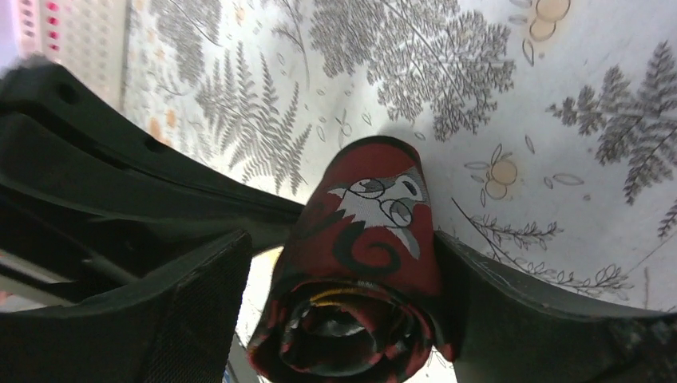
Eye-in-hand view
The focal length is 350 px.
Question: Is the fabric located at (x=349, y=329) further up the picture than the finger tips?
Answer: No.

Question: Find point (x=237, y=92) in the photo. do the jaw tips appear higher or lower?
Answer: Lower.

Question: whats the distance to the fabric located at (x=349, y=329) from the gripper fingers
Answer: About 40 mm.

